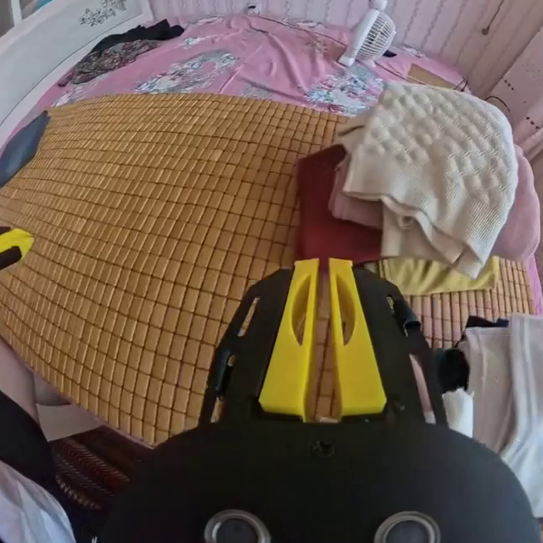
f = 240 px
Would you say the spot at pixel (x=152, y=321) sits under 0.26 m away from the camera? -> Nope
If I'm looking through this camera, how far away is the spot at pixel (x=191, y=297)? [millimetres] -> 384 mm
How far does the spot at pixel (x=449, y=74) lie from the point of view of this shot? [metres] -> 0.789 m
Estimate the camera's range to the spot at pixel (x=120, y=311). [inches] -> 14.9 in
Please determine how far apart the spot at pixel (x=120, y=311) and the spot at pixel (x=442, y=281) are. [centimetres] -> 57.6 cm
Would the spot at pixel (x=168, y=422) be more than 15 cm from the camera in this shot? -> Yep
